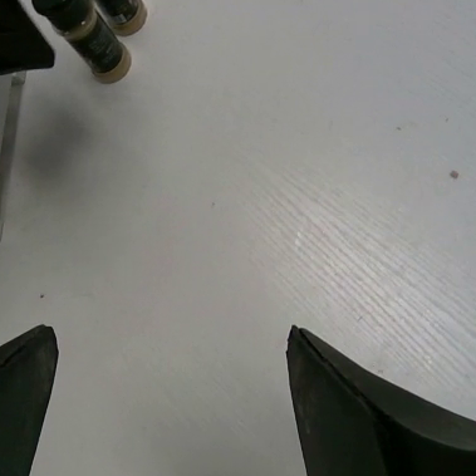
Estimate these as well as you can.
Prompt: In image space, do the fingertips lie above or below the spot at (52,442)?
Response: Above

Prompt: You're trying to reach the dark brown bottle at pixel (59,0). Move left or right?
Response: Left

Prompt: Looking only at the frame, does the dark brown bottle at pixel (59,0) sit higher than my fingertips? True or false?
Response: True

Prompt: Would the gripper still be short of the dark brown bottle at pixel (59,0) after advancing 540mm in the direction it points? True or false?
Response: False

